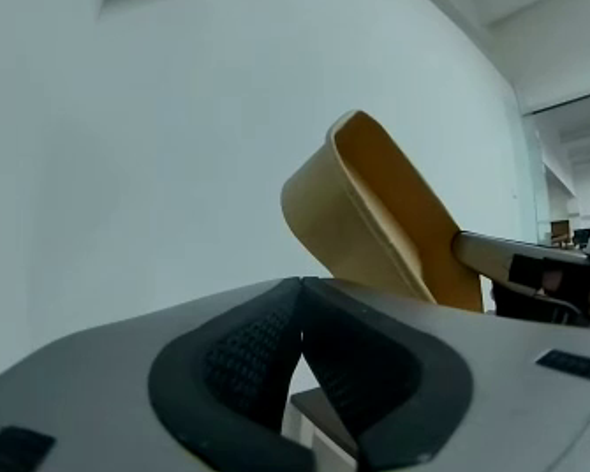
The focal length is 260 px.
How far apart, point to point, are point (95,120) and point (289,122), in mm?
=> 471 millimetres
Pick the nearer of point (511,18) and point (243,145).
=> Point (243,145)
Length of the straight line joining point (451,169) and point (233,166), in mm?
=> 1001 millimetres
